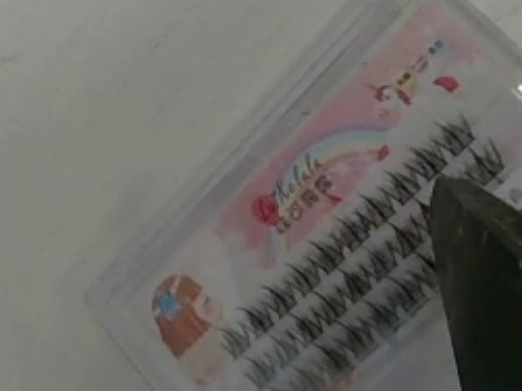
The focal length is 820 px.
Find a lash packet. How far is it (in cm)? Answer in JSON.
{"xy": [273, 296], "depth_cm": 19.8}
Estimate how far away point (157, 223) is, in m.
0.211
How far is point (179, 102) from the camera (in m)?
0.210
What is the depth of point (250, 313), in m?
0.200
